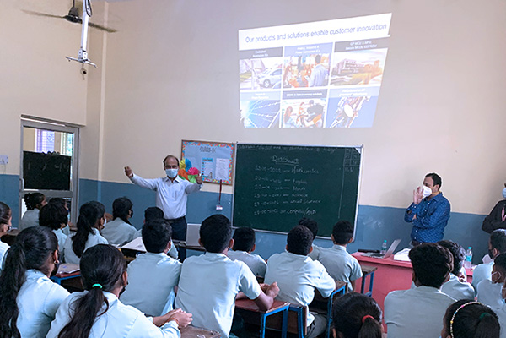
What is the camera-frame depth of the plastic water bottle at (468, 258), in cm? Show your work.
Opposite edges: (469, 246), (468, 268)
True size parallel to the image plane ≈ 21.3 cm
Size in the image = √((469 − 468)² + (268 − 246)²) = 22 px
Focal length ≈ 430 px
Depth = focal length × true size / size in the image = 430 × 21.3 / 22 = 416.3 cm
